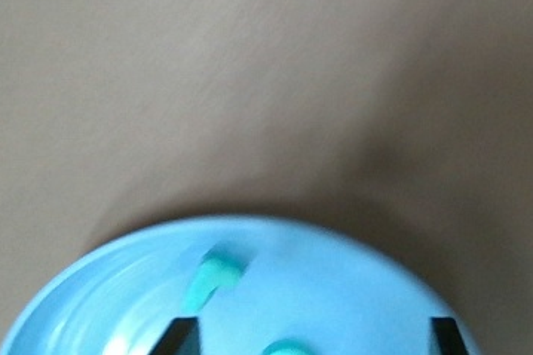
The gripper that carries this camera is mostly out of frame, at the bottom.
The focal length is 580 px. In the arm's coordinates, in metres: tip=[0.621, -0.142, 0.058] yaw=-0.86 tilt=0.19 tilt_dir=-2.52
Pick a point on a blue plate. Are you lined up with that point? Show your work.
Blue plate: pixel (361, 282)
Spot straight below the gripper: (324, 255)
Gap right in the image ≈ 0.014 m
Gap up in the image ≈ -0.013 m
Image right, in the arm's axes = (cos(yaw), sin(yaw)) = (cos(-0.86), sin(-0.86)) = (0.652, -0.758)
Image up, in the arm's axes = (-sin(yaw), cos(yaw)) = (0.758, 0.652)
Move = gap right * image right + gap up * image up = 0.014 * (0.652, -0.758) + (-0.013) * (0.758, 0.652) = (-0.001, -0.019) m
Target = tip + move = (0.621, -0.142) + (-0.001, -0.019) = (0.620, -0.161) m
Distance to move = sqrt((-0.001)^2 + (-0.019)^2) = 0.019 m
Lined up (within 0.02 m)? 0.019 < 0.02, so yes
